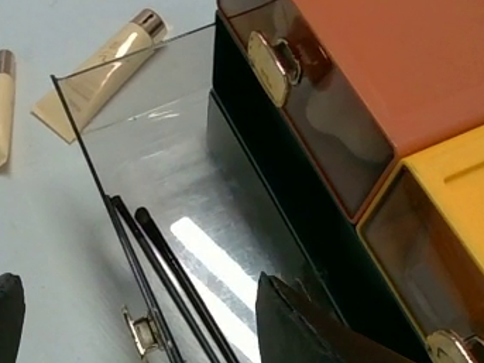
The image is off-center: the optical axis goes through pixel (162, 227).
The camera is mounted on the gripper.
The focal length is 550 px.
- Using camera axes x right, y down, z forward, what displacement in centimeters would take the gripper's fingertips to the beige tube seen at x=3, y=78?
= (-14.1, -15.4, 36.2)
